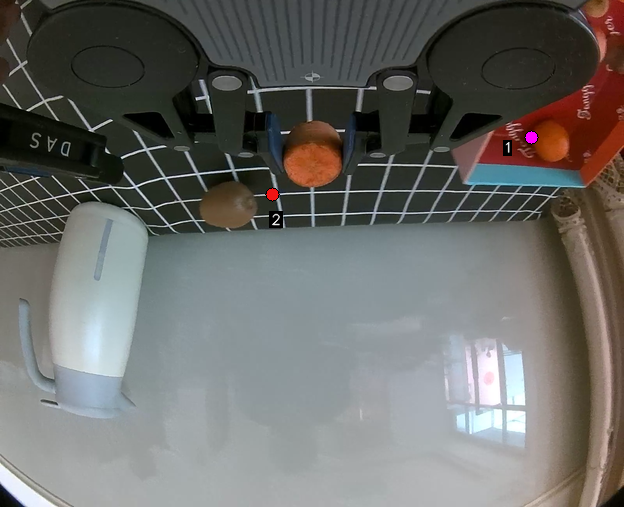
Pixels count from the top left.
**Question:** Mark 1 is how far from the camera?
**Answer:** 0.215 meters

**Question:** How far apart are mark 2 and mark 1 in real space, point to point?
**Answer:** 0.283 meters

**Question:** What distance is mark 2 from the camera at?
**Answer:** 0.319 meters

